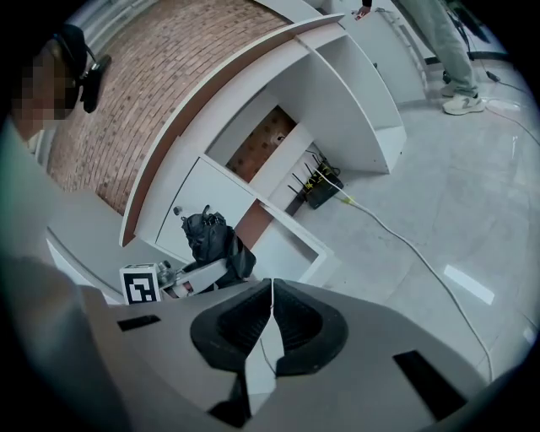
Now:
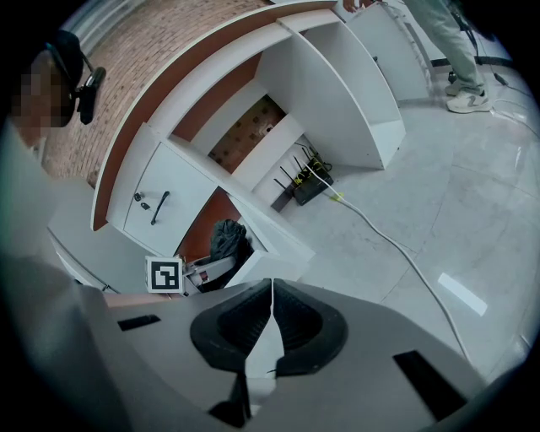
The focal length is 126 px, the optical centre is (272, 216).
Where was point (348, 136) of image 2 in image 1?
[357, 144]
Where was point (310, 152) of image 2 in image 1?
[320, 158]
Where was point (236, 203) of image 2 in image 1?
[272, 212]
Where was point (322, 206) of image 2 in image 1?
[336, 209]
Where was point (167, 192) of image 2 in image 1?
[208, 206]
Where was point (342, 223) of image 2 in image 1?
[356, 224]
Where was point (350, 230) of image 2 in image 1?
[363, 230]
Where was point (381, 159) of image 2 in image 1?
[387, 164]
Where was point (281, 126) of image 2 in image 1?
[293, 136]
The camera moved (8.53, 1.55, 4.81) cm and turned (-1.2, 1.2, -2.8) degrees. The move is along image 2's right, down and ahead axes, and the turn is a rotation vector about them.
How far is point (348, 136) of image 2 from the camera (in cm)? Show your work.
In image 1: (357, 144)
Lens distortion: too large to triangulate
Estimated depth ≈ 47.1 cm
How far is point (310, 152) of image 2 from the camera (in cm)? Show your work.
In image 1: (320, 158)
Lens distortion: too large to triangulate
Estimated depth ≈ 82.3 cm
